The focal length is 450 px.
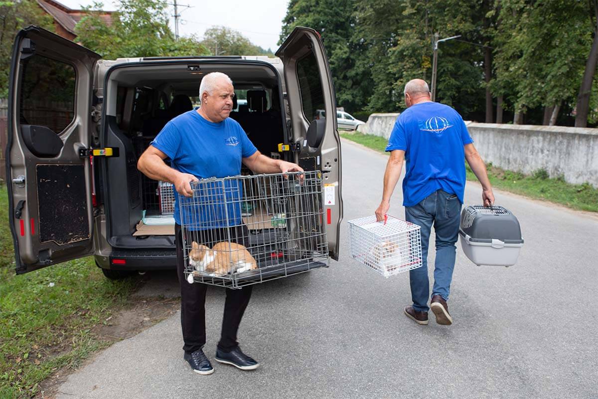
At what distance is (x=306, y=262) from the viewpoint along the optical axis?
301 centimetres

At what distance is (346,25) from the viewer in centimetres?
4269

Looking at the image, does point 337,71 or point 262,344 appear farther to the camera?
point 337,71

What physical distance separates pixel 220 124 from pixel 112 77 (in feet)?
5.78

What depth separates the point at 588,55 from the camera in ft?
46.6

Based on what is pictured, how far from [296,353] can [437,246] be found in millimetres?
1436

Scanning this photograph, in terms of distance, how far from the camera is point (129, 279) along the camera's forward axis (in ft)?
16.0

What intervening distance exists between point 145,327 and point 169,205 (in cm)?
190

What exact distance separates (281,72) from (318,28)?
40043 mm

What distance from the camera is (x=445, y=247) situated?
12.0 feet

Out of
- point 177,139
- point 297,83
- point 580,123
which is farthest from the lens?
point 580,123

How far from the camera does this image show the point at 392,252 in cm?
324

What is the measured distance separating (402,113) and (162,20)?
29.4 ft

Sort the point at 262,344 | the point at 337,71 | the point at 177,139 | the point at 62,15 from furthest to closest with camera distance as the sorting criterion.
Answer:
the point at 337,71 > the point at 62,15 > the point at 262,344 > the point at 177,139

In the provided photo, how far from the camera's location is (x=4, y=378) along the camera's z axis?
299cm

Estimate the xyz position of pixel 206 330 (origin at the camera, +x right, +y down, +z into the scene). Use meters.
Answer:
(-0.75, 1.07, 3.69)

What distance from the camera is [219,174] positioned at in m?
2.94

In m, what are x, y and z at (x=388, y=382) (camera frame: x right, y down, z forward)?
(0.58, 1.17, 2.91)

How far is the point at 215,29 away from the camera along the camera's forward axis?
5212 centimetres

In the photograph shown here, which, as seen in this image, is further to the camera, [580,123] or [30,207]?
[580,123]

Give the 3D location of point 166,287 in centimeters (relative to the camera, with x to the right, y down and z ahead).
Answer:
(-139, 91, 475)

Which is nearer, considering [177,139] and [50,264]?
[177,139]

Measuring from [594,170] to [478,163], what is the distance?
24.6 ft
